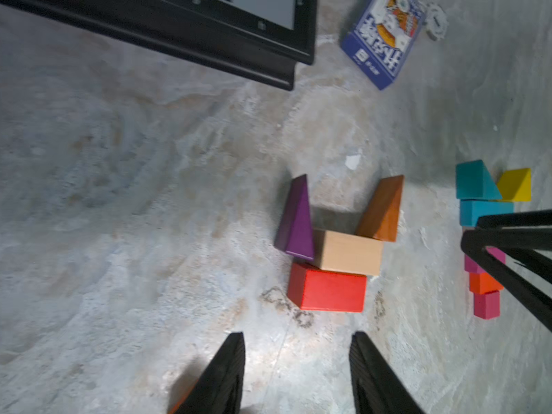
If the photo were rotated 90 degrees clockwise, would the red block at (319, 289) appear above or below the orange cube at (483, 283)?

above

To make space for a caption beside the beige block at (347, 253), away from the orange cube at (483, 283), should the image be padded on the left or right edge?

left

